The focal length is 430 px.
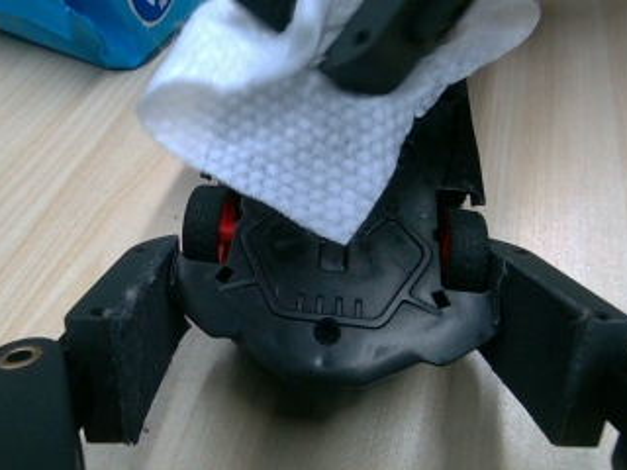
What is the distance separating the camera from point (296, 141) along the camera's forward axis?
0.09 metres

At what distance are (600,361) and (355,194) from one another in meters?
0.04

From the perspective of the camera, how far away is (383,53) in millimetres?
84

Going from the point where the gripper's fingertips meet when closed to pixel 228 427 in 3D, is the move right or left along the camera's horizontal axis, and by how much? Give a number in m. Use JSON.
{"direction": "left", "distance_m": 0.024}

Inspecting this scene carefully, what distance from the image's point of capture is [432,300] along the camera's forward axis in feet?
0.25

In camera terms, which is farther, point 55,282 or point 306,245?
point 55,282

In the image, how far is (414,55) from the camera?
77mm

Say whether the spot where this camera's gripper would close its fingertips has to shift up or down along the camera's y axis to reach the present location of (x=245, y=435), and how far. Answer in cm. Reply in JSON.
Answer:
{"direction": "down", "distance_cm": 4.2}

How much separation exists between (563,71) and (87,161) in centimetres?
18.5

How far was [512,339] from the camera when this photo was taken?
3.09 inches

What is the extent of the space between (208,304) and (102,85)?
15.6 centimetres

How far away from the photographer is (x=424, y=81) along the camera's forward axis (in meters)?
0.08

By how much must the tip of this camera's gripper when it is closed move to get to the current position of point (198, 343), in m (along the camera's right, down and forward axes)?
(-0.034, 0.023, 0.000)

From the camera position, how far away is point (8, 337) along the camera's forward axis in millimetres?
118

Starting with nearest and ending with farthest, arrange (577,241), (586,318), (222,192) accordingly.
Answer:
(586,318), (222,192), (577,241)

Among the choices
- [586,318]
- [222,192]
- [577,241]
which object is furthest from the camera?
[577,241]

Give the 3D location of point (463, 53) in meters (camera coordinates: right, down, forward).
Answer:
(0.029, -0.035, 0.084)

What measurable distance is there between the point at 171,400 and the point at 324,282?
0.06m

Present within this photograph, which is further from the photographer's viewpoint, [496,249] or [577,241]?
[577,241]

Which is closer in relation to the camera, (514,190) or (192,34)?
(192,34)

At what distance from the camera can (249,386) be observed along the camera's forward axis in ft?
0.35

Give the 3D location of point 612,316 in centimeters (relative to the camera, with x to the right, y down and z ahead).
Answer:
(4.3, 1.2, 6.4)

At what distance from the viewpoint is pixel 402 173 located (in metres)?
0.09

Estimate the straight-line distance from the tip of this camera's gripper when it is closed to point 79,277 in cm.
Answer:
7.8

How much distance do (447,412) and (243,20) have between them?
10.2 cm

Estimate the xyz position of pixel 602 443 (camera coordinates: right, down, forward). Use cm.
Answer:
(5.6, 4.0, 8.6)
